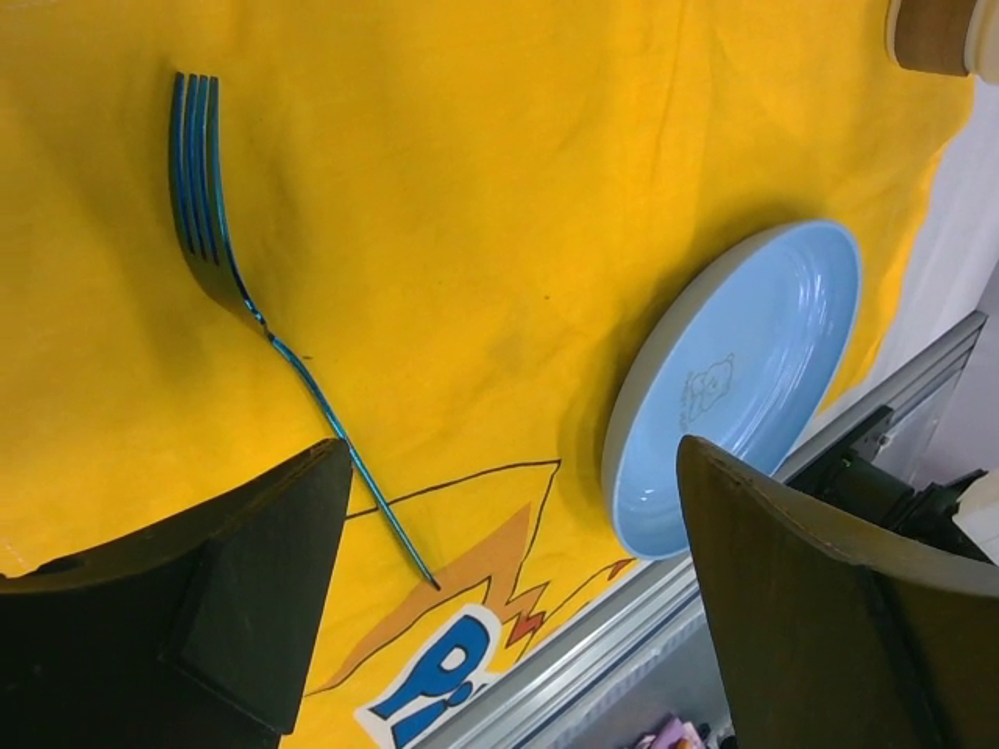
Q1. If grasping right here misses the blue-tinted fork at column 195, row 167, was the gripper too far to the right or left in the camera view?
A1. Right.

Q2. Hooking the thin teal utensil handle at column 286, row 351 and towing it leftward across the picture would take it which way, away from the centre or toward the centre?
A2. Away from the centre.

